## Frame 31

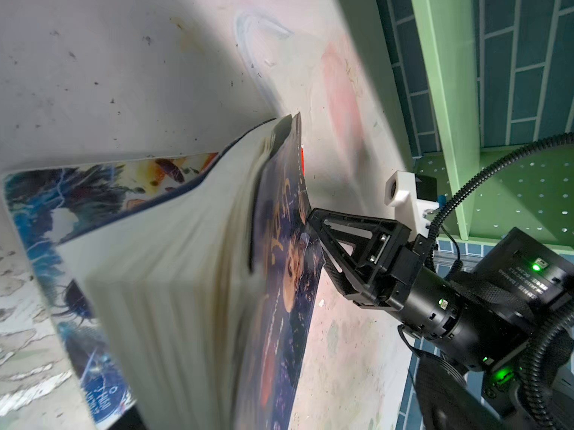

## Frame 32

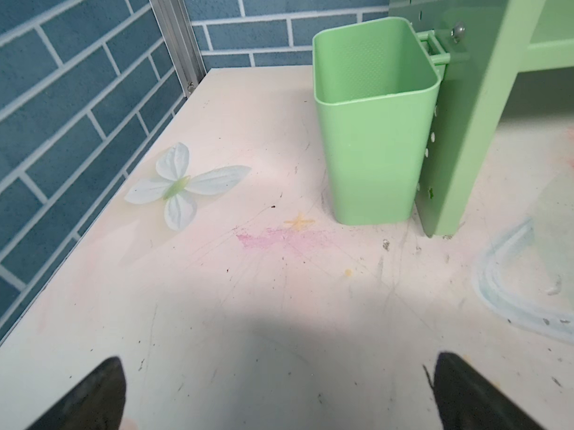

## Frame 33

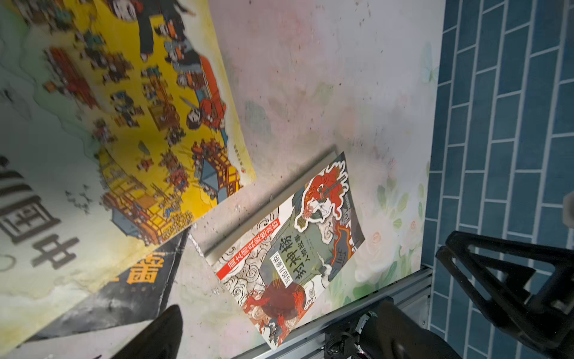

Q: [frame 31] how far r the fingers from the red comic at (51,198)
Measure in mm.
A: 133
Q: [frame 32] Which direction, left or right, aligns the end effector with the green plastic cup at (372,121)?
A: right
